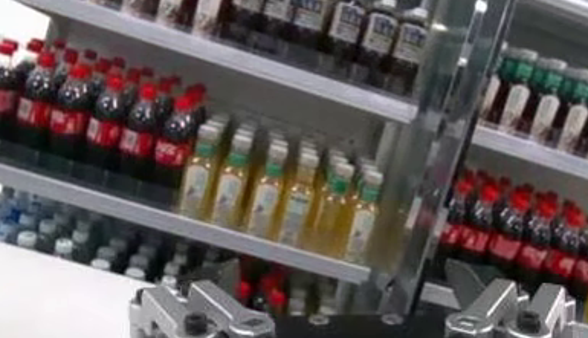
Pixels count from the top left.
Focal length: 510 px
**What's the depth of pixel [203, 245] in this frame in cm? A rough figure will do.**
127cm

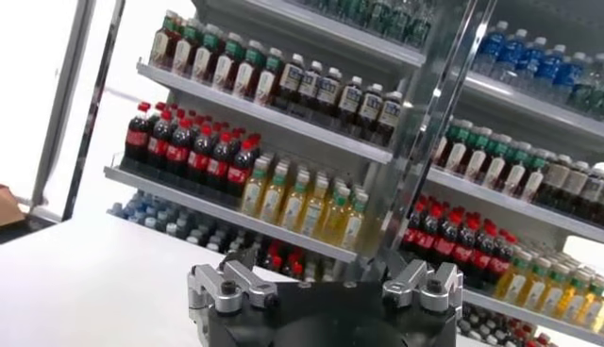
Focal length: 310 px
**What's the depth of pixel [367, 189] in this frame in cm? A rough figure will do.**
137cm

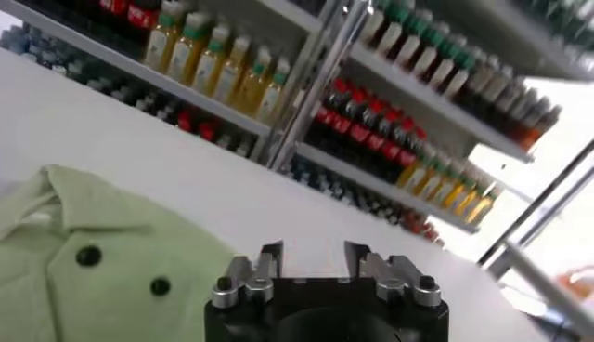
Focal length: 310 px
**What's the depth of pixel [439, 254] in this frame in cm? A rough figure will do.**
65cm

